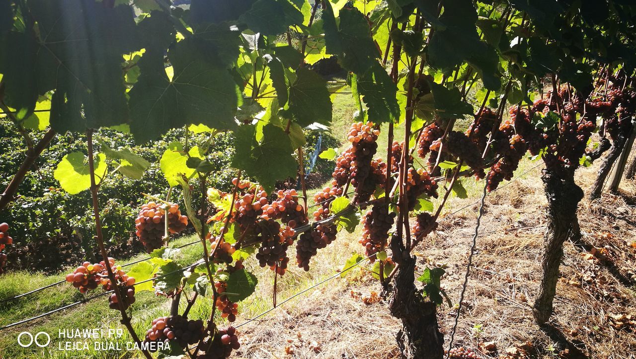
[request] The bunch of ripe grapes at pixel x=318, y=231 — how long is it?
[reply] 17.2 centimeters
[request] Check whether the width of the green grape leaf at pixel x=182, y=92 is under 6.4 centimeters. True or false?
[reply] False
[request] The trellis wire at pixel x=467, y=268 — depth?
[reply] 105.6 centimeters
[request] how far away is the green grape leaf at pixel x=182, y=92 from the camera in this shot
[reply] 49.5 centimeters
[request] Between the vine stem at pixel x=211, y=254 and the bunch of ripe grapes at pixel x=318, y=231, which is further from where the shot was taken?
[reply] The bunch of ripe grapes
